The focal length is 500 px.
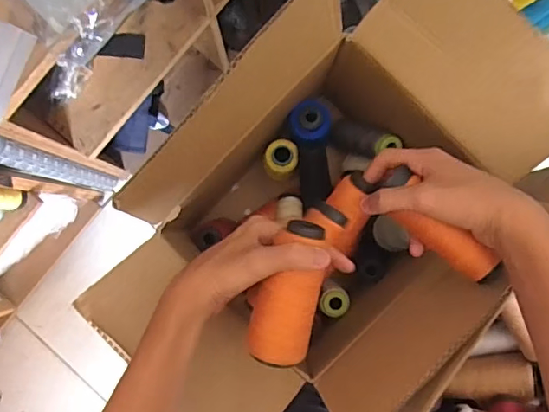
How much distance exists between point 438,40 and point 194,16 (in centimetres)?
50.9

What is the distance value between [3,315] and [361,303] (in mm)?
917

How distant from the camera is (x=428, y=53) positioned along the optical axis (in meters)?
0.493

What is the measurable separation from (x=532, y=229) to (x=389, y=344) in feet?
0.554

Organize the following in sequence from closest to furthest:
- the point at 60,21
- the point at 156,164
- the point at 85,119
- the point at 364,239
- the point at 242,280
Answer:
1. the point at 242,280
2. the point at 156,164
3. the point at 60,21
4. the point at 364,239
5. the point at 85,119

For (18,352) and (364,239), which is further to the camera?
(18,352)

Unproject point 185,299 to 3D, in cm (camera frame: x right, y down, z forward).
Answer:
(-6.7, 7.1, 37.0)

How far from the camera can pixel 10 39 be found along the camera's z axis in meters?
0.357

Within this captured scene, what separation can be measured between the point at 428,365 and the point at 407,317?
0.219 ft

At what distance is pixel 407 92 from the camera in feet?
1.693

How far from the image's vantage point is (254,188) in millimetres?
738

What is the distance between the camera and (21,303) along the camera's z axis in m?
1.148

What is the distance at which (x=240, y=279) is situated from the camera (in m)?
0.378

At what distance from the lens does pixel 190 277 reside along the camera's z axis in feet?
1.254

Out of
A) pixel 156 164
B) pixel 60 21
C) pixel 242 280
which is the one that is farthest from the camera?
pixel 60 21

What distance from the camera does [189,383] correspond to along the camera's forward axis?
0.467 m

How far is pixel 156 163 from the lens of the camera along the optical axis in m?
0.417

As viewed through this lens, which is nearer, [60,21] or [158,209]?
[158,209]

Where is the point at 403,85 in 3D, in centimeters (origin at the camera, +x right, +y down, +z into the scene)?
(12.6, -11.6, 51.2)

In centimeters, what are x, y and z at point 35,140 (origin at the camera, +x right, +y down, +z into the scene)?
(-36.4, -9.8, 76.0)

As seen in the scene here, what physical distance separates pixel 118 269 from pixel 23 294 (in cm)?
81.6

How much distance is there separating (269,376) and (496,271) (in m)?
0.241
